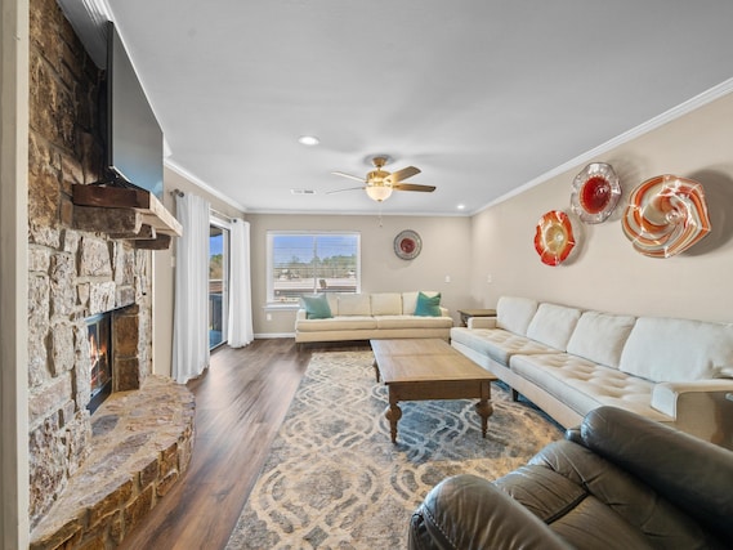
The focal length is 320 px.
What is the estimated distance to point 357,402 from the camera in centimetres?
296

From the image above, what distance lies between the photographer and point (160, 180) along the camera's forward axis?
7.41 feet

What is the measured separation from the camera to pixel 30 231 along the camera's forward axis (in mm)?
1230

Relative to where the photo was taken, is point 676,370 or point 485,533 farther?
point 676,370

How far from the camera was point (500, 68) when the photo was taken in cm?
175

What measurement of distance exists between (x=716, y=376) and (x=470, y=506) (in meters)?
2.09

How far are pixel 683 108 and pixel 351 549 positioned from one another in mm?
3390

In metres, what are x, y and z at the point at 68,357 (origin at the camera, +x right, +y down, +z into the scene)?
(-1.32, 0.37, 1.48)

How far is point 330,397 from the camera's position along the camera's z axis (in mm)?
3095

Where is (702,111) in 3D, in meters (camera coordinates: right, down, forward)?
(2.30, -1.12, 2.05)

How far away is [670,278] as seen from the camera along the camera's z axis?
2291mm

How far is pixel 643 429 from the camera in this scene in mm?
1071

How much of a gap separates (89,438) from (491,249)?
5.16 metres

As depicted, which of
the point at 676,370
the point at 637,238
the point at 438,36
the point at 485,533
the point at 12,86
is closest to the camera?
the point at 485,533

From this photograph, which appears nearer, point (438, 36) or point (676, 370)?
point (438, 36)

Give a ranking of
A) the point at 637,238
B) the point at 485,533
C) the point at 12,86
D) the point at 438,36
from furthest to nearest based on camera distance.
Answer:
1. the point at 637,238
2. the point at 438,36
3. the point at 12,86
4. the point at 485,533

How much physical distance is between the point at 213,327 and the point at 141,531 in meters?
4.11

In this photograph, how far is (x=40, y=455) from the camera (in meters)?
1.27

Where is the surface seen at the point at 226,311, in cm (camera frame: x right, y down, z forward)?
(-229, 60, 535)

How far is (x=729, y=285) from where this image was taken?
1931 mm

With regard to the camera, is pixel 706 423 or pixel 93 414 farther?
pixel 93 414

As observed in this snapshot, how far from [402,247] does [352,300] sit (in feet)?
4.69

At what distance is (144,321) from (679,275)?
406 cm
